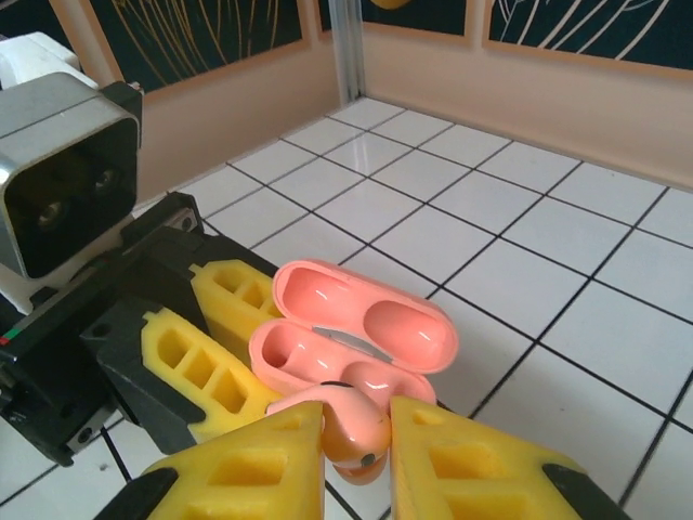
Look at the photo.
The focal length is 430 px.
(1) Perspective aside, which is smaller, the white tile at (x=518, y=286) or the lid?
Solution: lid
(2) Should the lid go down or up in the frame in order to reach the small salmon-pink plastic earbud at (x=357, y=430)?
Solution: down
(3) Consider the white tile. Is the small salmon-pink plastic earbud to its right or its left in the image?
Solution: left
(4) Does moving the lid to where the white tile is mean moving it farther from the camera or closer to the camera?
Solution: farther
(5) If the lid stays put, which way does the white tile go to reach it, right or left?
Solution: left
(6) in the picture, is the small salmon-pink plastic earbud down or up relative to the white tile?
Solution: down
(7) Against the lid as a reference, what is the depth of the small salmon-pink plastic earbud relative to the camera? Answer farther or closer.
Solution: closer
